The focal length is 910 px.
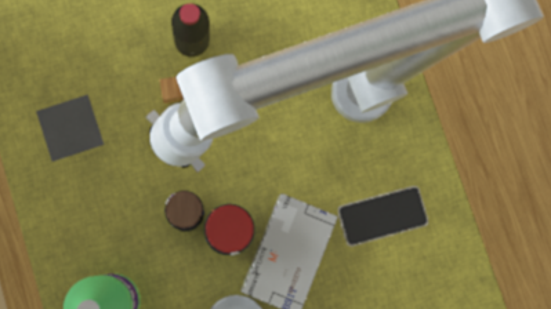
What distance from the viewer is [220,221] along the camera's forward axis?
1370 mm

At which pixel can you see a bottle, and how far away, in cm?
(101,306), 120.6 cm

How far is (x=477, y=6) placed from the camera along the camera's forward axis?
1107mm

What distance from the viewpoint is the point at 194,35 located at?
1.418m

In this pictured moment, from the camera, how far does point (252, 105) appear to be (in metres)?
1.126

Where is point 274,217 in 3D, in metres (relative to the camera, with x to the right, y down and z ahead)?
(-0.002, 0.100, 1.462)

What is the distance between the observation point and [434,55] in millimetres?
1253

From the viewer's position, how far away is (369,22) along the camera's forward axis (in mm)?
1123

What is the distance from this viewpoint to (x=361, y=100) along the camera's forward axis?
1411mm

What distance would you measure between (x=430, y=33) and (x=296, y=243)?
47.8 centimetres

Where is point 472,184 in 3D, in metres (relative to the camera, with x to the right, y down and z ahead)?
(0.501, 0.075, 2.327)

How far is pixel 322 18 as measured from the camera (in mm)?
1572

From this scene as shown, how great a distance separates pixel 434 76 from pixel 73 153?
1140 millimetres
